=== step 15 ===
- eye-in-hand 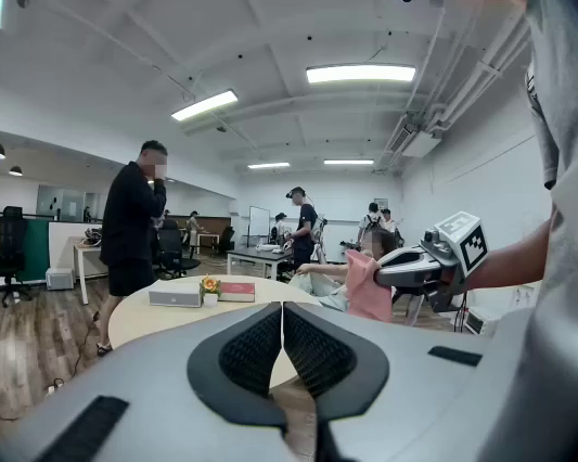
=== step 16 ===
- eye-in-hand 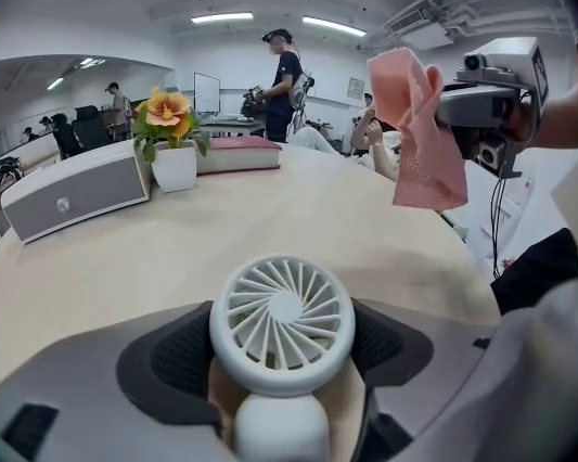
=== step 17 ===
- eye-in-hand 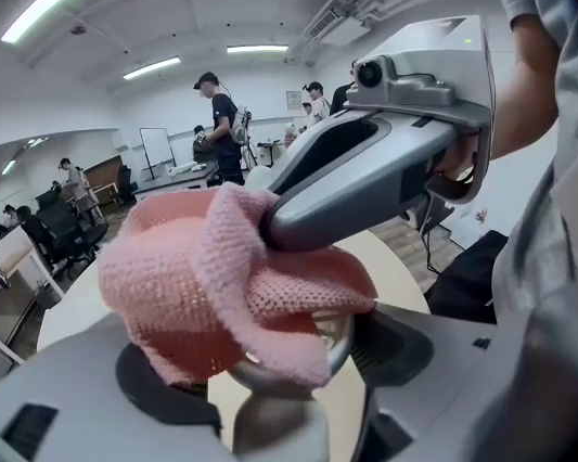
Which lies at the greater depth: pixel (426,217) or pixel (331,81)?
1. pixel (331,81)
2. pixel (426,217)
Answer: 1. pixel (331,81)
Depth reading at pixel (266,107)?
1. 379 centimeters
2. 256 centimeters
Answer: 1. 379 centimeters
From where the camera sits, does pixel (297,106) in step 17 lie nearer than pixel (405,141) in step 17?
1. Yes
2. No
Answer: 2. No
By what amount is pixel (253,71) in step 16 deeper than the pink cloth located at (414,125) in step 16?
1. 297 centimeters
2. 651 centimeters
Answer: 1. 297 centimeters
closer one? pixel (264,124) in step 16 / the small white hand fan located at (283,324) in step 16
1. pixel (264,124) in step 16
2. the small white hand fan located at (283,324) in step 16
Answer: 2. the small white hand fan located at (283,324) in step 16
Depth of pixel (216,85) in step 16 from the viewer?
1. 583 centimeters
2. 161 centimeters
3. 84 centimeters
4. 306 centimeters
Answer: 4. 306 centimeters
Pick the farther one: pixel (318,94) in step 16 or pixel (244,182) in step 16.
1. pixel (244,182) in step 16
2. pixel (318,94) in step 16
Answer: 2. pixel (318,94) in step 16
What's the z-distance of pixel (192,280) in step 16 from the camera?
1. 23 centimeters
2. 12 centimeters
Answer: 2. 12 centimeters
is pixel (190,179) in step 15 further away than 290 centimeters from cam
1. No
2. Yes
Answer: 2. Yes
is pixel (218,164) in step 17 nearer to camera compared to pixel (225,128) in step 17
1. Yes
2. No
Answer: 2. No
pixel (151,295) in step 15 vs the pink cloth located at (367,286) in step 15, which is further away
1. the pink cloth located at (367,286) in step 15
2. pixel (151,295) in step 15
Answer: 2. pixel (151,295) in step 15
